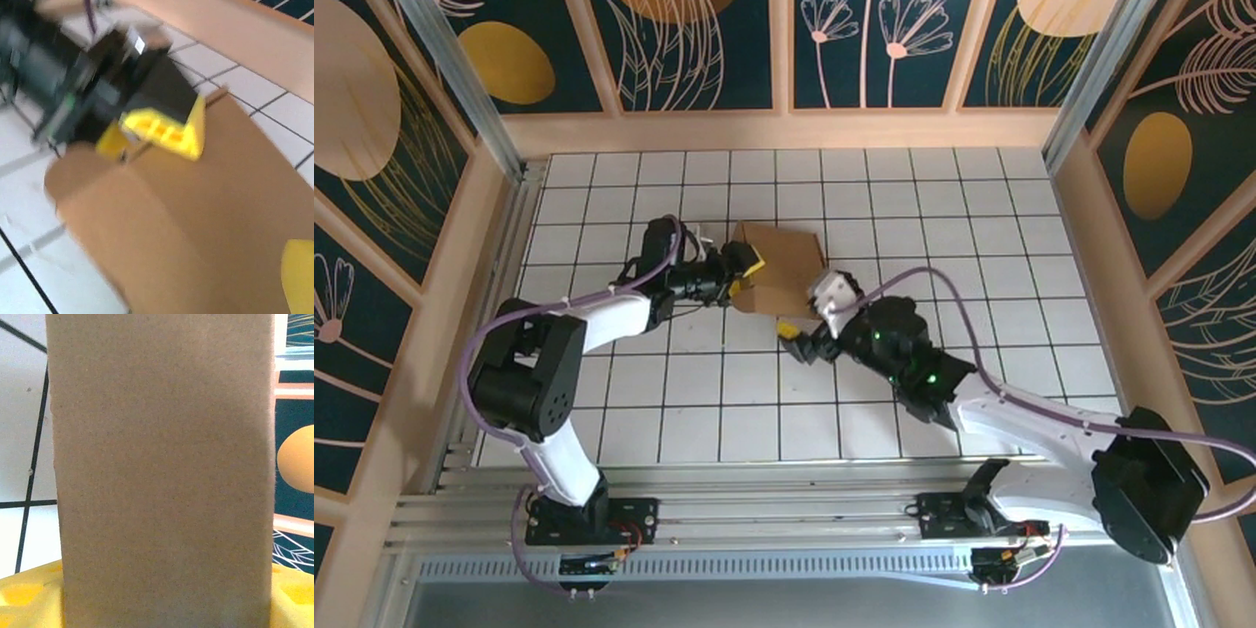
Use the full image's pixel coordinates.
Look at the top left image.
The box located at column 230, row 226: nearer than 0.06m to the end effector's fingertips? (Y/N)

N.

